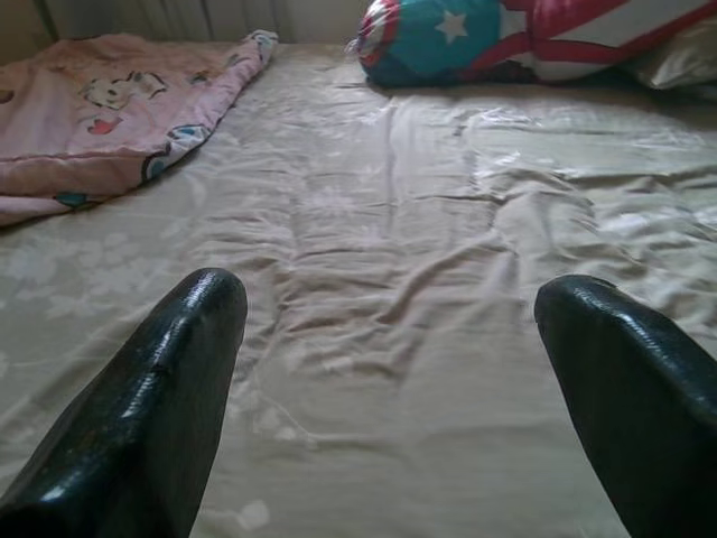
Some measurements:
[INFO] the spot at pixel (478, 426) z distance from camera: 37.5 centimeters
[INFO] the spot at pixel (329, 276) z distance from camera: 53.0 centimeters
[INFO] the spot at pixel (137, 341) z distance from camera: 7.0 centimeters
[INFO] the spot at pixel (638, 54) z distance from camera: 93.8 centimeters
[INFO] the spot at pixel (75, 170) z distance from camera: 64.1 centimeters
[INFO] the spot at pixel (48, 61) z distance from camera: 114.4 centimeters
